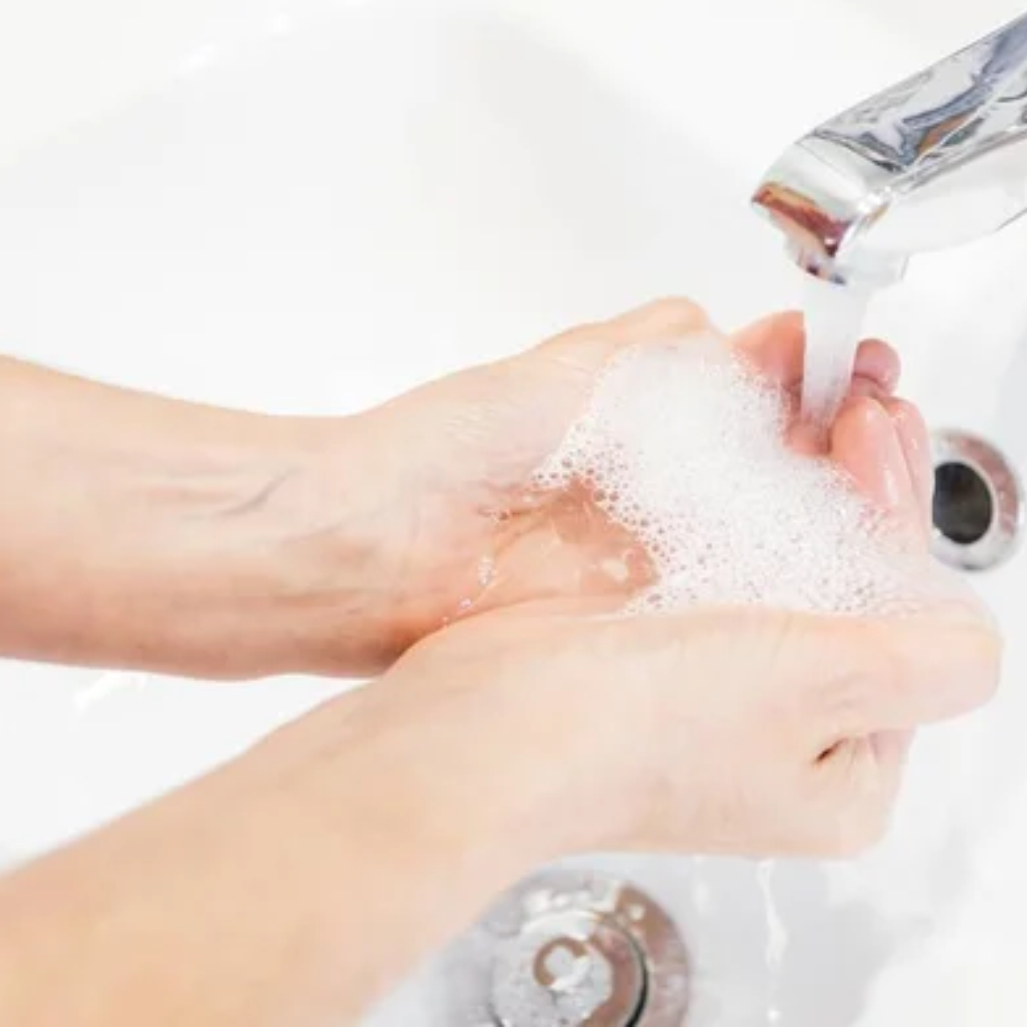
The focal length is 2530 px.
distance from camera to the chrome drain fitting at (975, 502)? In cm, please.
Around 59.1 centimetres.
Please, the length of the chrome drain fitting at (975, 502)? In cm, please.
3.2 centimetres end to end.
